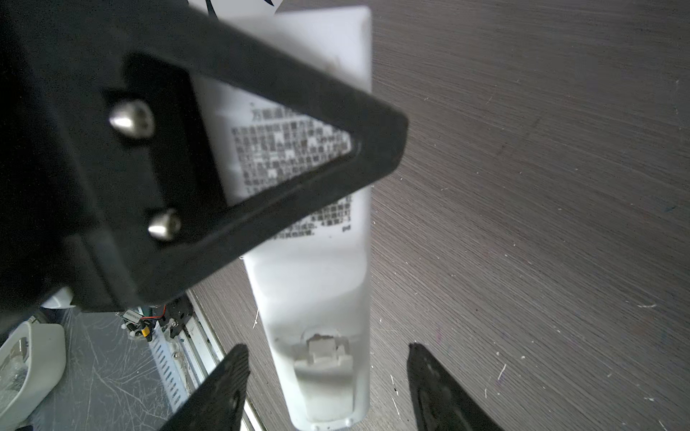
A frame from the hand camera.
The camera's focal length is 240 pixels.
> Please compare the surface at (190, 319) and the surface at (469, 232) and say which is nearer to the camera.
surface at (469, 232)
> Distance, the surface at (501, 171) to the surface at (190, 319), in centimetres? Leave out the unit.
54.1
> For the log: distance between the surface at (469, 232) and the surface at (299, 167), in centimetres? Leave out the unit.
28.8
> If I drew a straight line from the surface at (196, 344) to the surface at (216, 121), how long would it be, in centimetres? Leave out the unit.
47.2
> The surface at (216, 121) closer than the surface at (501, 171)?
Yes
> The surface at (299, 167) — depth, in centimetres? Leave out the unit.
7.0
